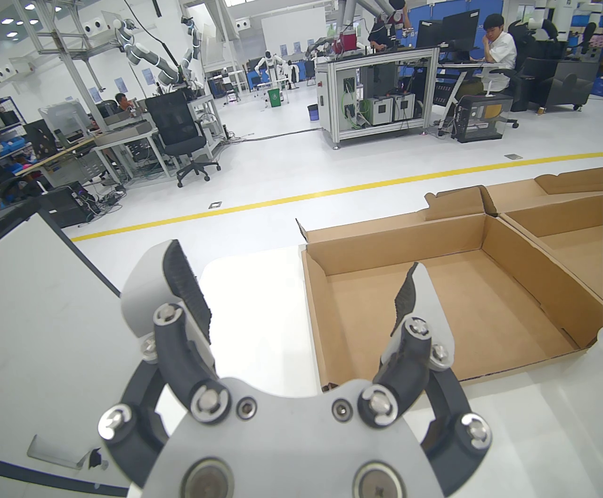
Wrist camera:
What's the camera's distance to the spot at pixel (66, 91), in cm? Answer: Depth: 341 cm.
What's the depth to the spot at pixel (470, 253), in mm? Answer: Roughly 385 mm.
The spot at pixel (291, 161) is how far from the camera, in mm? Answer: 2848 mm from the camera.
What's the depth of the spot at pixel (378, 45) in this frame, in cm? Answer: The depth is 273 cm.
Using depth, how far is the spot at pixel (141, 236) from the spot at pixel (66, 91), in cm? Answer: Somewhere around 375 cm.
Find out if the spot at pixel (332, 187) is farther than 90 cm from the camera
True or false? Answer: True
